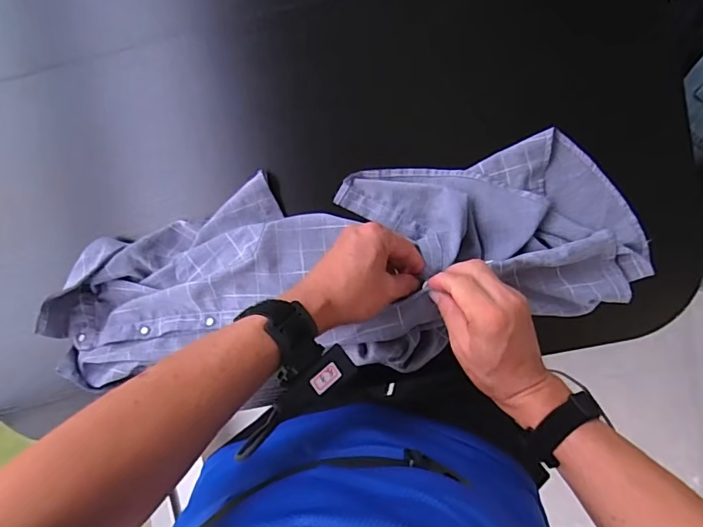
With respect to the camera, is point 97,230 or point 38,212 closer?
point 38,212

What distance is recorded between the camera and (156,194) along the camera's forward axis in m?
1.109

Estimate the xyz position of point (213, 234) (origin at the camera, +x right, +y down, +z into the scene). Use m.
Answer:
(-0.159, -0.033, 0.553)

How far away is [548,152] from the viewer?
0.529m

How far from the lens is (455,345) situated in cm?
44.2

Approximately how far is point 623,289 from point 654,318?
9.2 cm

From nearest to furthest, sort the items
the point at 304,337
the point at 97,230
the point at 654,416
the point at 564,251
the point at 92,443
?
the point at 92,443 < the point at 304,337 < the point at 564,251 < the point at 97,230 < the point at 654,416

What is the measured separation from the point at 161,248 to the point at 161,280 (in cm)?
3.9

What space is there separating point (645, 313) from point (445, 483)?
0.390 metres

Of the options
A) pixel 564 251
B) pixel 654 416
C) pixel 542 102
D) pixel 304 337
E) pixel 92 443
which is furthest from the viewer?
pixel 654 416

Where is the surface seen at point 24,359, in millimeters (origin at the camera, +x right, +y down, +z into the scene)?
(-532, 156, 779)

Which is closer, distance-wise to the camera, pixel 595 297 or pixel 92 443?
pixel 92 443

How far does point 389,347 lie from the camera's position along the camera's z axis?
536 millimetres

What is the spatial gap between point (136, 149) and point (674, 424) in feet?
4.972

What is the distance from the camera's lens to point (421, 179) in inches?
21.71

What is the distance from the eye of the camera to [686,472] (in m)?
1.279

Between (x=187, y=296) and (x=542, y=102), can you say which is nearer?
(x=187, y=296)

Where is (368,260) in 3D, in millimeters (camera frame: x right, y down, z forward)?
(15, -3, 414)

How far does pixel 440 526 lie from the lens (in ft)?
0.893

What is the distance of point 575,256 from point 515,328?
5.91 inches

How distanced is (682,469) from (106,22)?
5.728ft

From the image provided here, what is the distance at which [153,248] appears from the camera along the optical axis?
0.564 m

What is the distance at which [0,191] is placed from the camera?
2.471 feet
